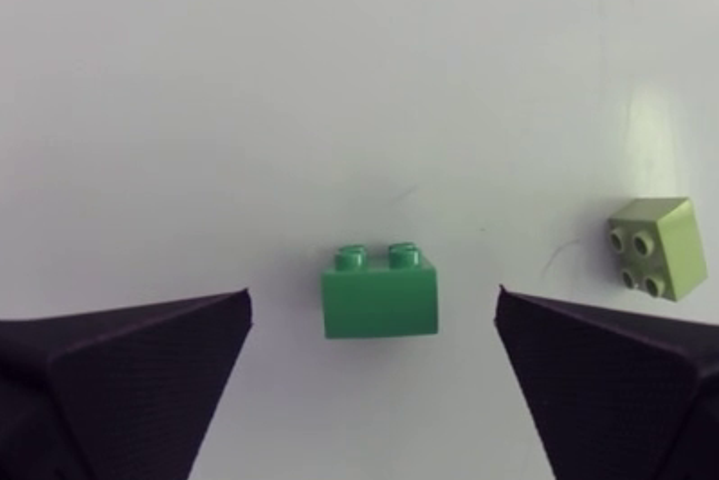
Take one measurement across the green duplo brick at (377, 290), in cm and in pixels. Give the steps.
True size ≈ 3.1 cm
Endpoints: (321, 293), (436, 288)
Size in the image = √((436 - 321)² + (293 - 288)²) = 115 px
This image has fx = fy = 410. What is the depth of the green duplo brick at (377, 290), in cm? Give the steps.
Depth = focal length × true size / size in the image = 410 × 3.1 / 115 = 11.1 cm
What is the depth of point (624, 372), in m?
0.05
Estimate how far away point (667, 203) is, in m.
0.12
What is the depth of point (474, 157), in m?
0.14
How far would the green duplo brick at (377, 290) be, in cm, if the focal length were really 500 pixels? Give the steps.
Depth = focal length × true size / size in the image = 500 × 3.1 / 115 = 13.5 cm
